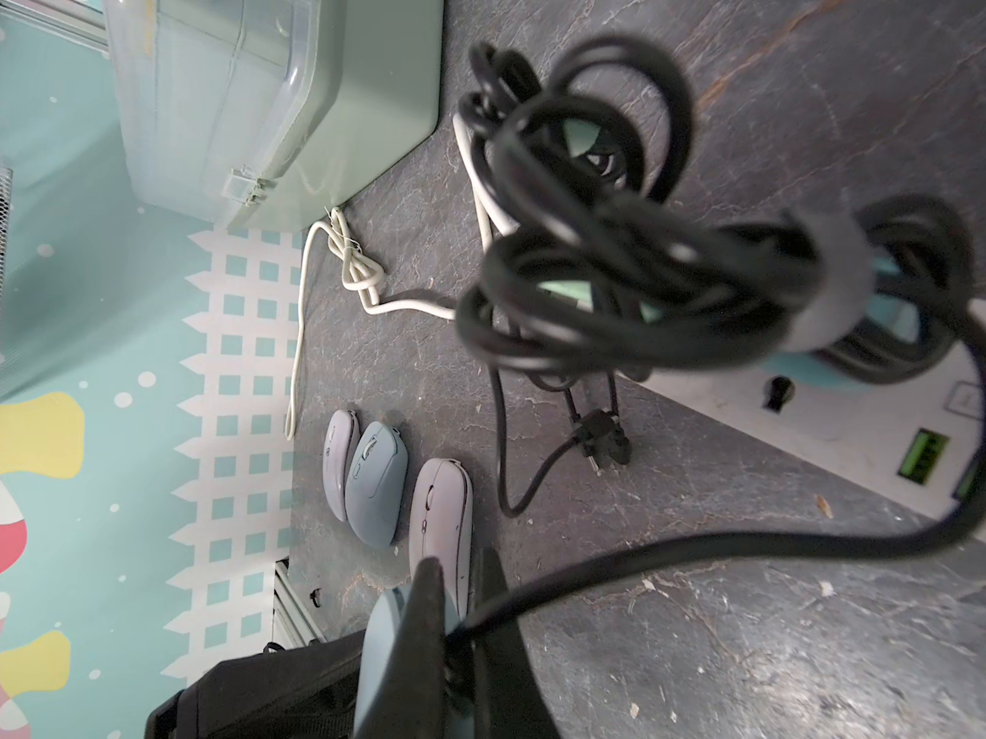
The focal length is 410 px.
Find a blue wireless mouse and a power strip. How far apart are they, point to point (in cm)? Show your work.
Blue wireless mouse: at (378, 468), depth ~ 35.1 cm
Power strip: at (892, 437), depth ~ 10.7 cm
Gap across the image ~ 19.0 cm
Depth gap = 35.1 - 10.7 = 24.4 cm
Distance = sqrt(gap across the image**2 + depth gap**2) = sqrt(19.0**2 + 24.4**2) = 30.9 cm
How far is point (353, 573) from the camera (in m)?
0.444
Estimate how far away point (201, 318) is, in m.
0.647
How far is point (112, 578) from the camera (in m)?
0.576
